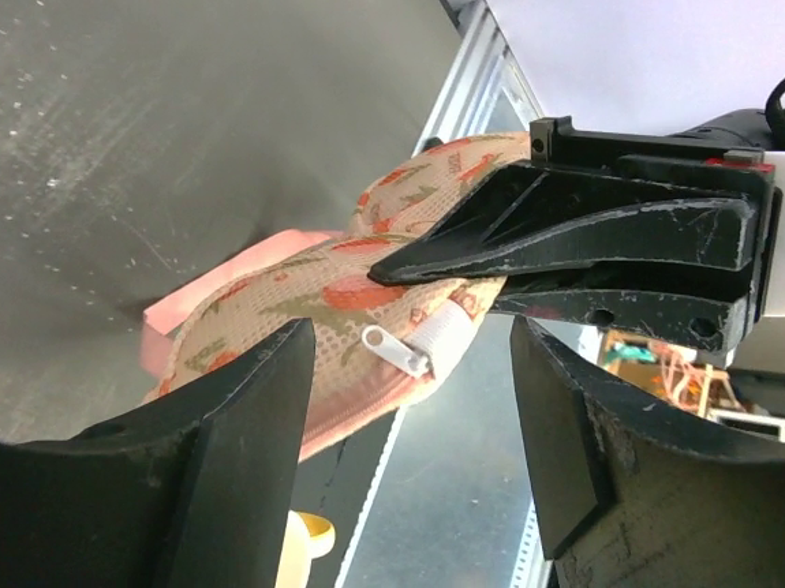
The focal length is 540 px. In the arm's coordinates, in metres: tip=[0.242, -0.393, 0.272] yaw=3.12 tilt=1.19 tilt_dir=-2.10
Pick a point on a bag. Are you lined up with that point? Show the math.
Bag: pixel (392, 343)
Spot straight below the gripper: (245, 323)
Offset right in the picture ~ 0.007 m
Offset up in the picture ~ -0.004 m
Picture right, in the arm's axes = (cos(yaw), sin(yaw)) = (cos(3.12), sin(3.12)) = (-1.000, 0.022)
Picture up, in the arm's axes = (-sin(yaw), cos(yaw)) = (-0.022, -1.000)
Move = offset right * picture right + offset up * picture up = 0.007 * (-1.000, 0.022) + (-0.004) * (-0.022, -1.000) = (-0.007, 0.004) m
New position = tip + move = (0.242, -0.393) + (-0.007, 0.004) = (0.235, -0.389) m
Length of the move = sqrt((-0.007)**2 + 0.004**2) = 0.008 m
Lined up (within 0.02 m)? 0.008 < 0.02, so yes
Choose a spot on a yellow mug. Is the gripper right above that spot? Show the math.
Yellow mug: pixel (310, 535)
Spot straight below the gripper: (245, 323)
Offset right in the picture ~ 0.108 m
Offset up in the picture ~ -0.139 m
Picture right, in the arm's axes = (cos(yaw), sin(yaw)) = (cos(3.12), sin(3.12)) = (-1.000, 0.022)
Picture up, in the arm's axes = (-sin(yaw), cos(yaw)) = (-0.022, -1.000)
Move = offset right * picture right + offset up * picture up = 0.108 * (-1.000, 0.022) + (-0.139) * (-0.022, -1.000) = (-0.105, 0.141) m
New position = tip + move = (0.242, -0.393) + (-0.105, 0.141) = (0.137, -0.252) m
Length of the move = sqrt((-0.105)**2 + 0.141**2) = 0.176 m
Lined up (within 0.02 m)? 0.176 >= 0.02, so no
